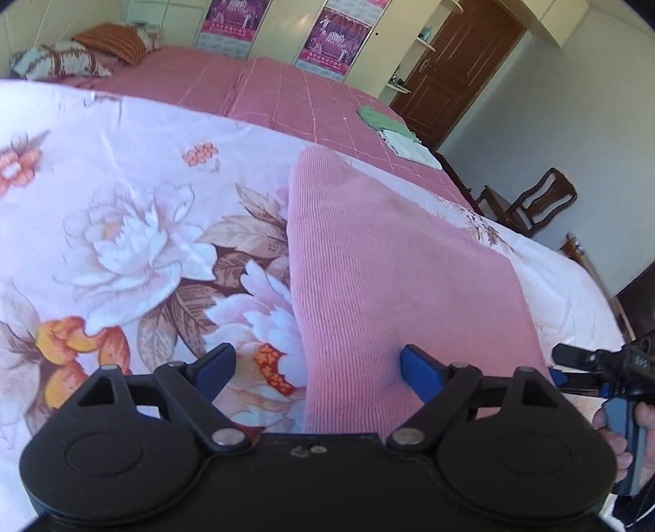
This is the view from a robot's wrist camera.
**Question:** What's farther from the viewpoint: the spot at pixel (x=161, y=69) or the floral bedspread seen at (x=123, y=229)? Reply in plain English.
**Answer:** Between the spot at pixel (x=161, y=69) and the floral bedspread seen at (x=123, y=229), the more distant from the lens is the spot at pixel (x=161, y=69).

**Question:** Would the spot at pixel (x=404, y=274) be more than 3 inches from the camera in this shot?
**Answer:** Yes

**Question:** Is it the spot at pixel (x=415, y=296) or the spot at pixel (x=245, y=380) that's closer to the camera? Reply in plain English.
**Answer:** Weighing the spot at pixel (x=415, y=296) against the spot at pixel (x=245, y=380) for camera distance, the nearer is the spot at pixel (x=245, y=380).

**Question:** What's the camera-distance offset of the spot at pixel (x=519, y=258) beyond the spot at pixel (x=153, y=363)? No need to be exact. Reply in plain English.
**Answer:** Along the optical axis, the spot at pixel (x=519, y=258) is offset behind the spot at pixel (x=153, y=363) by 11 inches.

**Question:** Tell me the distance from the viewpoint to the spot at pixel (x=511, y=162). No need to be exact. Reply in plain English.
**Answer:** The range from the camera to the spot at pixel (x=511, y=162) is 93 inches.

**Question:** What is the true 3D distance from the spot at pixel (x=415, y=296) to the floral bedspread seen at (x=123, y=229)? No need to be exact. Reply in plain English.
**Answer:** The floral bedspread seen at (x=123, y=229) lies at a distance from the spot at pixel (x=415, y=296) of about 7 inches.

